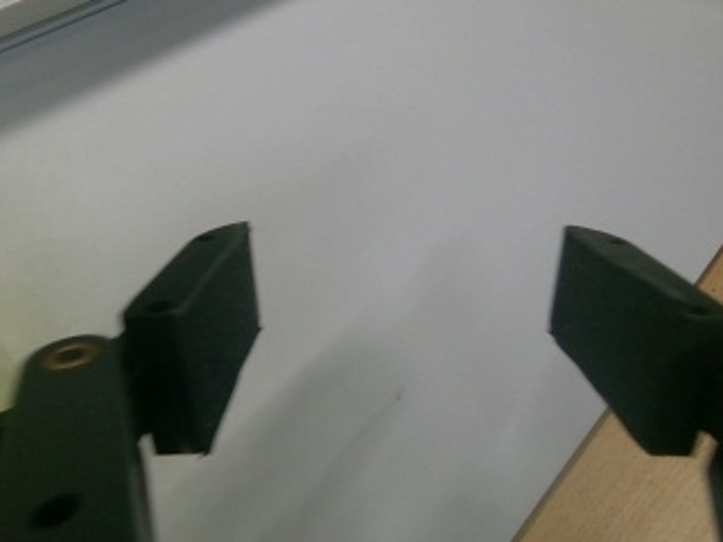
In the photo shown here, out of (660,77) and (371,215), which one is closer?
(371,215)

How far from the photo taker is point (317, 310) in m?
0.149

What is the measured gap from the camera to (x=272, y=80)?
0.649ft

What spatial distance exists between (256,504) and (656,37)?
0.852 ft

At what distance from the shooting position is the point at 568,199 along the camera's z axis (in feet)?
0.579

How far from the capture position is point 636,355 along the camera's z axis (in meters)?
0.082

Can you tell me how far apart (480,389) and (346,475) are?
0.044 m

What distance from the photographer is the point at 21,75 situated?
7.51 inches

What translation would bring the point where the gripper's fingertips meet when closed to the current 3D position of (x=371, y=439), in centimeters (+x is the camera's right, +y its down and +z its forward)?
(-1.0, 4.3, 1.9)

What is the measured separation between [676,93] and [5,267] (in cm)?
26.4

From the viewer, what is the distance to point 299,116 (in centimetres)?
18.9

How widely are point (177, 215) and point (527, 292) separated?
11.7cm

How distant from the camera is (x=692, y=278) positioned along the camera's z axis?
0.162 metres

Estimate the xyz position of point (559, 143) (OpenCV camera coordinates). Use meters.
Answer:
(0.078, -0.050, 0.190)

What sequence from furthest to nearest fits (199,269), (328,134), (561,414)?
(328,134)
(561,414)
(199,269)

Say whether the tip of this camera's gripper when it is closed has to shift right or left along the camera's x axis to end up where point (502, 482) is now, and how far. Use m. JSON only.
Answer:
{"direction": "right", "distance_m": 0.024}

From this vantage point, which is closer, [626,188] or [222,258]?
[222,258]

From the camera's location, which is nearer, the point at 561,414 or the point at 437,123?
the point at 561,414

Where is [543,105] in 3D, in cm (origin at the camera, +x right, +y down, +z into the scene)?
(7.5, -6.9, 20.1)

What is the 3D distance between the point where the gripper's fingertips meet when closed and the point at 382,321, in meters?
0.040

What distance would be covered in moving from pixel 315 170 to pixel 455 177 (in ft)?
0.167

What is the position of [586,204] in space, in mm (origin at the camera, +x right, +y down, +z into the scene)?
(82, -24, 176)

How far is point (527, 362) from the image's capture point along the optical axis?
14.4 centimetres

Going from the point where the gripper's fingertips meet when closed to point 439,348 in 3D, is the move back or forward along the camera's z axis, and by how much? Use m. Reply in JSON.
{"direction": "forward", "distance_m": 0.033}

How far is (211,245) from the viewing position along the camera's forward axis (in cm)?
9.3

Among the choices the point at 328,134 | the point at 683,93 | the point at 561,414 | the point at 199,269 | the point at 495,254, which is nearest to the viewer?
the point at 199,269
